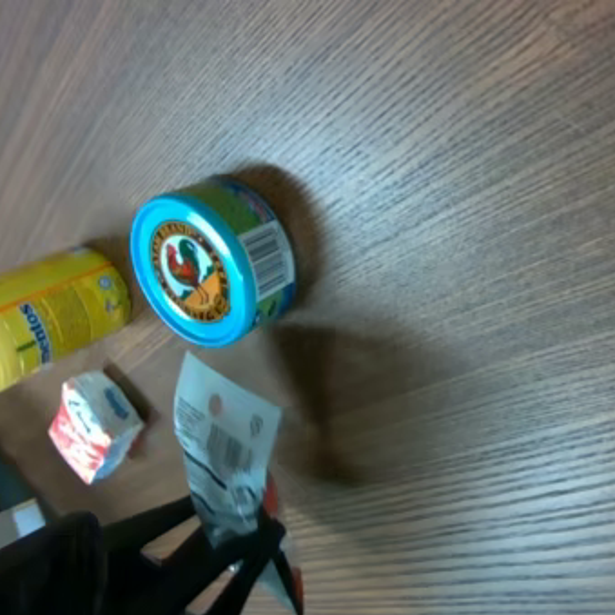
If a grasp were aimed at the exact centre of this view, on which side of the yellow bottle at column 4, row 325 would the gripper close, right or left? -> right
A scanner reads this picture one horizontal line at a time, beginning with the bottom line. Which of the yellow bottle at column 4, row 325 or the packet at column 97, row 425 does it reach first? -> the packet
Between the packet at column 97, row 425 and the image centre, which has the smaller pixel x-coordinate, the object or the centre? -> the object
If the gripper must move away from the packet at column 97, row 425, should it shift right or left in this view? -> right
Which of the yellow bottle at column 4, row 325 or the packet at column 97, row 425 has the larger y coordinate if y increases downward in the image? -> the packet
